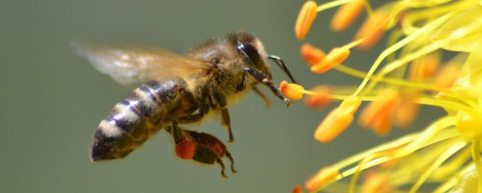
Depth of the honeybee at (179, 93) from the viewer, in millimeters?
83 millimeters from the camera.
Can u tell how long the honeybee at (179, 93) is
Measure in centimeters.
1.2 centimeters.
